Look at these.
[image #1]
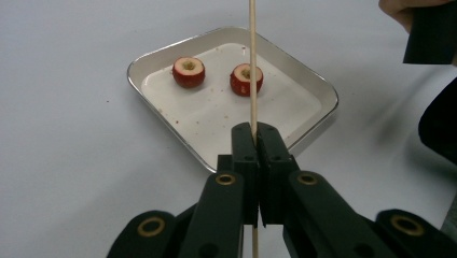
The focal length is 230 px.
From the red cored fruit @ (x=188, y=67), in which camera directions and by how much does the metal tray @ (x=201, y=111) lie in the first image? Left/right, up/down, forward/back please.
Right 1.4 centimeters, down 4.2 centimeters, back 1.5 centimeters.
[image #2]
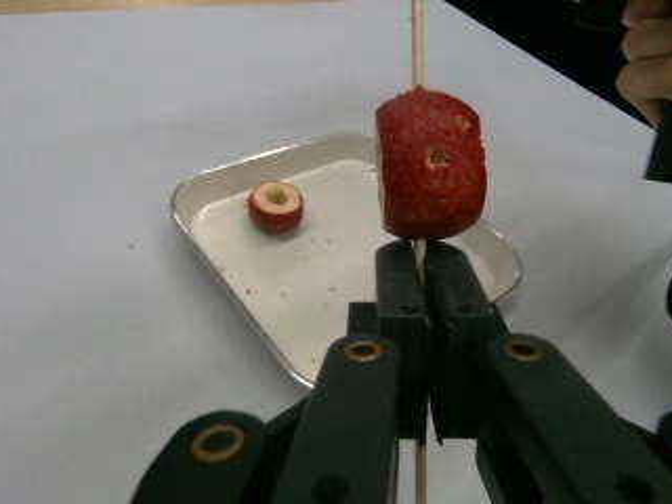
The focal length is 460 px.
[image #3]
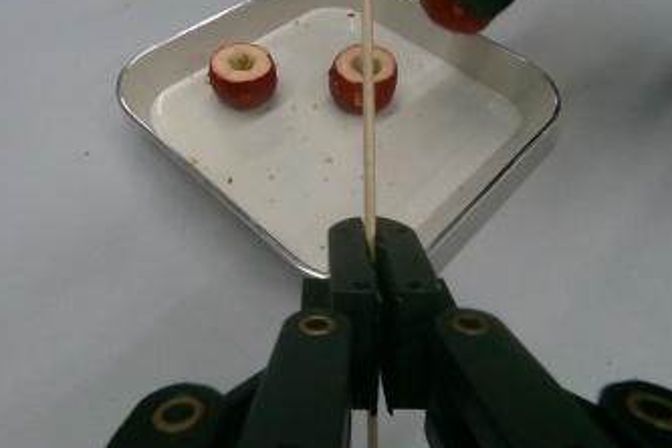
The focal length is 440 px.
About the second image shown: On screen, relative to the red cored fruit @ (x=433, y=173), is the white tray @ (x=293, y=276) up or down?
Down.
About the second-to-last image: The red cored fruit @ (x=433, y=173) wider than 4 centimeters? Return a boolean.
False
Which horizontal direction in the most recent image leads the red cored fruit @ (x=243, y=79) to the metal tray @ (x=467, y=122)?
Right.
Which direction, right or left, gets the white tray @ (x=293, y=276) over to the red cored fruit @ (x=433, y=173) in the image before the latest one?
Right.
